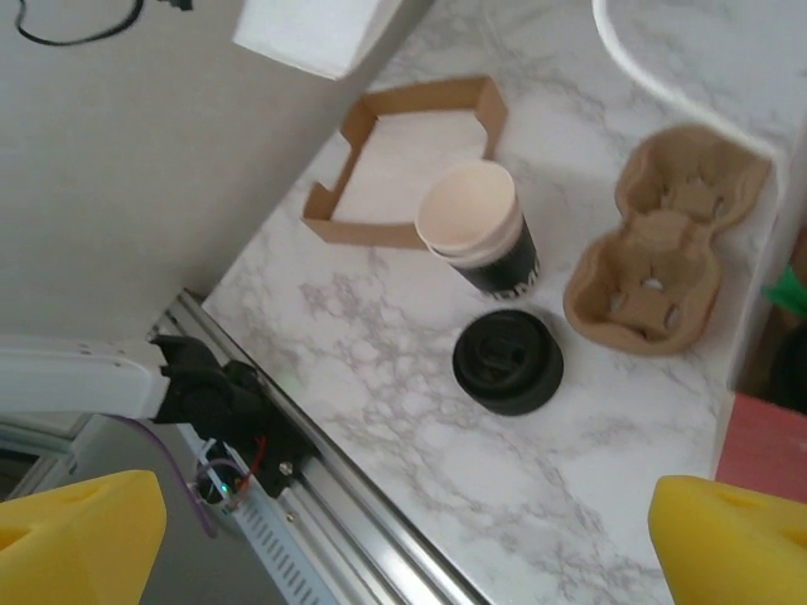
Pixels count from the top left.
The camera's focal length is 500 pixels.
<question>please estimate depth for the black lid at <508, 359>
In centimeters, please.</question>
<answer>41.3 centimeters.</answer>
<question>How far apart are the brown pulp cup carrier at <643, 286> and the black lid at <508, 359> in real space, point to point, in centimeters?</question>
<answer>13.5 centimeters.</answer>
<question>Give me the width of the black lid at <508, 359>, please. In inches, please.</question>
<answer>3.6 inches.</answer>
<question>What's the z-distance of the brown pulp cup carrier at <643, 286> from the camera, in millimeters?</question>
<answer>425 millimeters.</answer>
